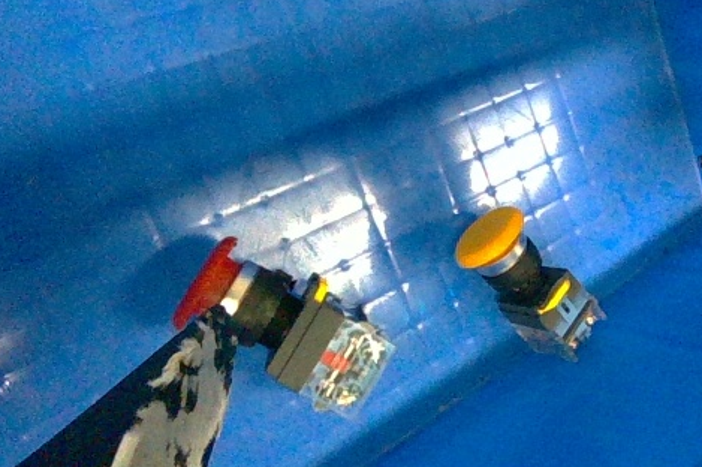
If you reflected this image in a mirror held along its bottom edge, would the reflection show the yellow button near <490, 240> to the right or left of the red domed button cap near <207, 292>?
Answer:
Right.
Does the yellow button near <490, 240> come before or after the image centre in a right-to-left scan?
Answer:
Before.
